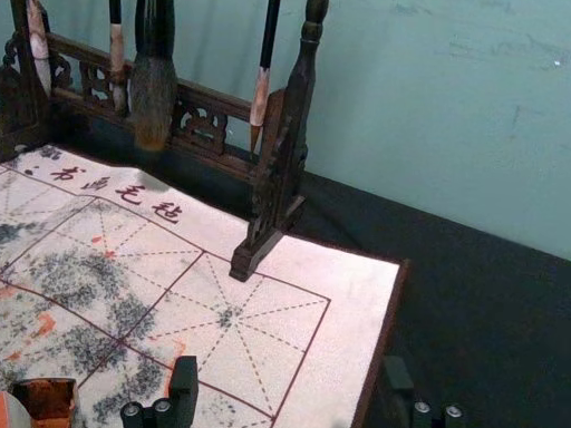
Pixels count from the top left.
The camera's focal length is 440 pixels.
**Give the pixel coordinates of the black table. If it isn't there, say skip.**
(494, 352)

